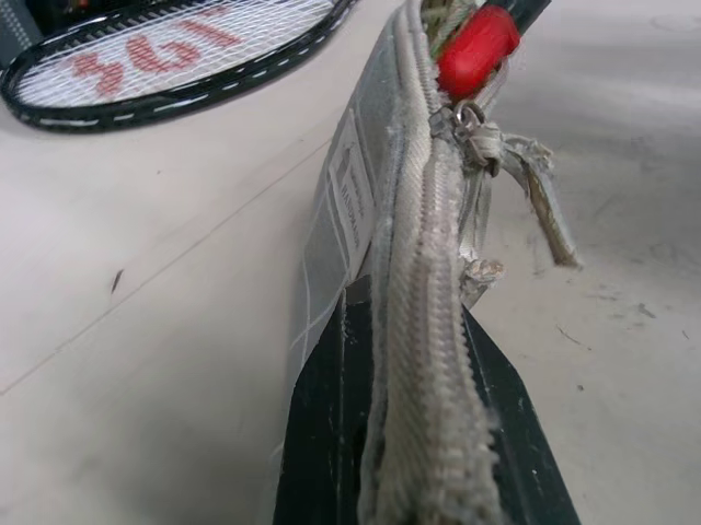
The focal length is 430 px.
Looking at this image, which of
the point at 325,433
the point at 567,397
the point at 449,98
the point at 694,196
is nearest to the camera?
the point at 325,433

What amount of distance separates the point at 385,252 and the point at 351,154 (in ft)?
0.223

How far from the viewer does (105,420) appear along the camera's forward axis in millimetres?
173

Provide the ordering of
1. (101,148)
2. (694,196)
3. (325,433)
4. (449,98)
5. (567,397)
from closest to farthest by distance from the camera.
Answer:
(325,433), (449,98), (567,397), (694,196), (101,148)

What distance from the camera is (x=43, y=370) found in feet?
0.634

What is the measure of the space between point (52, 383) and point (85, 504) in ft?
0.204

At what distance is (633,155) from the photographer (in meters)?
0.251

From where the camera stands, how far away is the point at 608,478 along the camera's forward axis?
13.8 cm

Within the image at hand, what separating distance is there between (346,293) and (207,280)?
6.17 inches

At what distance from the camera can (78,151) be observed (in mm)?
330

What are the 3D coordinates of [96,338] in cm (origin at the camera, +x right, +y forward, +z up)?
(-12.0, 20.2, -3.5)

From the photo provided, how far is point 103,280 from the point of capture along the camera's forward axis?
228mm

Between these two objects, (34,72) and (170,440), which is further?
(34,72)

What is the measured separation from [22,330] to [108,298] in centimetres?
4.3

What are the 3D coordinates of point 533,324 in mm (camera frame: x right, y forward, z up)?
(78, 182, -26)

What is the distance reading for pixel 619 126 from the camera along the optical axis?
275mm

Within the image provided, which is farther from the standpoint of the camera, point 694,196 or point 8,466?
point 694,196

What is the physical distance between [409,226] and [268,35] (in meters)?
0.440

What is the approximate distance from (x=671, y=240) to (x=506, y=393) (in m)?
0.197

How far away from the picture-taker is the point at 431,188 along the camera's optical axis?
2.63 inches

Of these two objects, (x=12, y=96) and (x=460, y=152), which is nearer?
(x=460, y=152)

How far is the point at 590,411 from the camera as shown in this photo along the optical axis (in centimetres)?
15.4

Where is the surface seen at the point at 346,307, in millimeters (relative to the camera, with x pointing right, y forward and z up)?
(-1, 77, -8)
